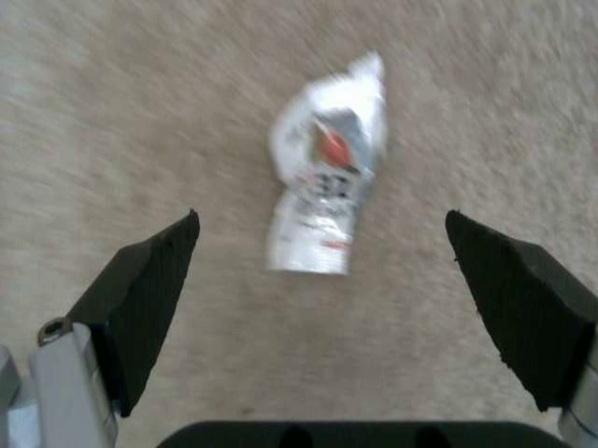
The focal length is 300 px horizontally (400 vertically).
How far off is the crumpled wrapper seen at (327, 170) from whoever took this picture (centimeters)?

17 cm.

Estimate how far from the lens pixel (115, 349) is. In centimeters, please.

7 cm.

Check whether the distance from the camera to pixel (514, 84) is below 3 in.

No.

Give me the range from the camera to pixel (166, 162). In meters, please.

0.20 m.

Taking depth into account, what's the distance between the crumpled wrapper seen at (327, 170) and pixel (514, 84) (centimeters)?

11 cm.

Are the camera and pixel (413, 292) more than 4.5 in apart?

Yes.

